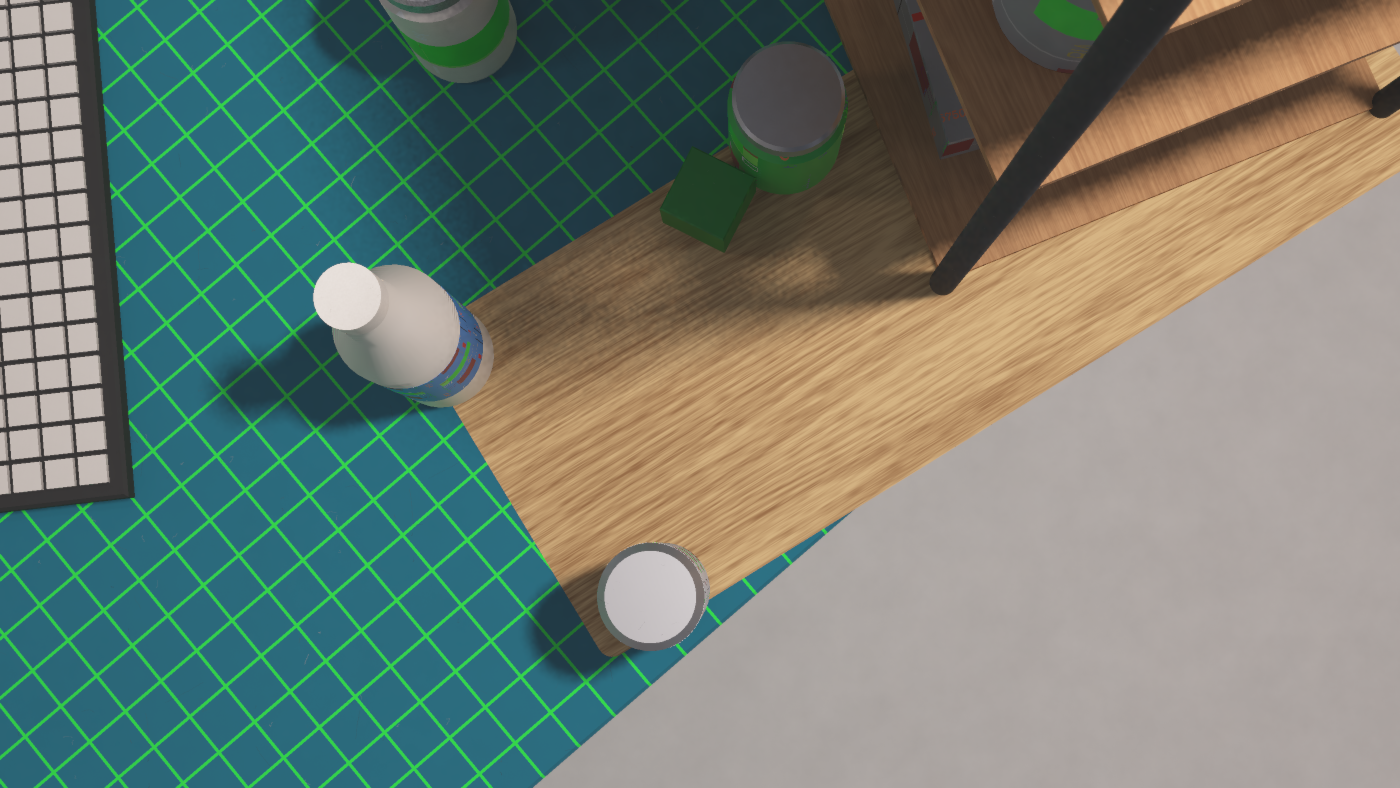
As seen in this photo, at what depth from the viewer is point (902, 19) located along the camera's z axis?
3.119 feet

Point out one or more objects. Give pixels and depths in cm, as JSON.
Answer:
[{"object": "can", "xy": [653, 595], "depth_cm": 80.9}, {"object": "cube", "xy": [708, 199], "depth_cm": 92.2}]

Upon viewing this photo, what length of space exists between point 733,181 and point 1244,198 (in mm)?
297

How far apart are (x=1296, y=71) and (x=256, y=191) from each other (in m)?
0.576

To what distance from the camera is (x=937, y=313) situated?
0.953m

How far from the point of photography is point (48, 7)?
96.6 centimetres

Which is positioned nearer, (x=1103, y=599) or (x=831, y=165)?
(x=831, y=165)

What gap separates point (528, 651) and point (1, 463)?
0.320m

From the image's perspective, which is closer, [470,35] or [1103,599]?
[470,35]

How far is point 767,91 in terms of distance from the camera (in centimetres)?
86.4

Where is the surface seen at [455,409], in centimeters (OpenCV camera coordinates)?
(-14.1, 0.9, 95.5)

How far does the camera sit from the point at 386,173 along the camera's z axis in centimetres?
96.9

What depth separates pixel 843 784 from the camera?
1847 mm

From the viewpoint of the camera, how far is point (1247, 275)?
1.887 m

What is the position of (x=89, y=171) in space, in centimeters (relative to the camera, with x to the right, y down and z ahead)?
(-35.4, -12.9, 96.0)

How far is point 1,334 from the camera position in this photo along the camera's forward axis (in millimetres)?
952

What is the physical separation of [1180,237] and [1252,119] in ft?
0.260
